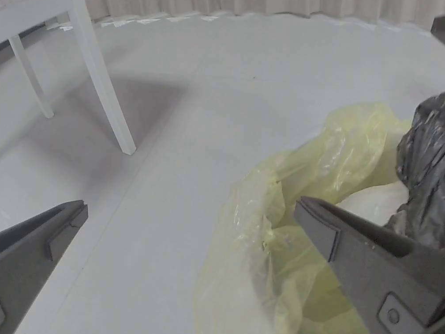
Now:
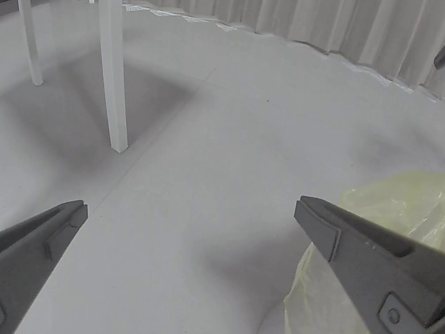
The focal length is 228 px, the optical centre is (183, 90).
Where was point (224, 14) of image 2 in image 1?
[203, 6]
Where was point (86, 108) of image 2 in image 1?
[96, 126]
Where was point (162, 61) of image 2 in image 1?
[154, 67]
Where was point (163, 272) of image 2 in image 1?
[183, 242]
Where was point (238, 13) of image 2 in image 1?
[216, 1]
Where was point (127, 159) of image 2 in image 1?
[138, 159]
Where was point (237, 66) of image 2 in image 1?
[222, 53]
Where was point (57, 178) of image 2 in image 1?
[83, 190]
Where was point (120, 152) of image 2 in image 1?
[130, 154]
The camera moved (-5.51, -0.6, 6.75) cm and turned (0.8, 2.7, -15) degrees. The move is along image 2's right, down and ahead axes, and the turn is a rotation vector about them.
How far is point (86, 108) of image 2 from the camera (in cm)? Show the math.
In image 1: (96, 126)
Lens distortion: small
Without the rotation = (96, 126) rotated by (-0.8, -2.7, 15) degrees = (76, 104)
Disparity in x = 76 - 86 = -10 px
Pixels from centre = 76 - 183 = -107 px
Depth = (focal length * move right - pixels from centre * move ahead) / disparity = (228 * (-5.51) - (-107) * 6.75) / (-10) = (-1256.28 - (-722.25)) / (-10) = -534.03 / (-10) = 53.4 cm
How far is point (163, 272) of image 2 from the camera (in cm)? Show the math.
In image 1: (183, 242)
Lens distortion: too large to triangulate
Depth ~ 27.1 cm
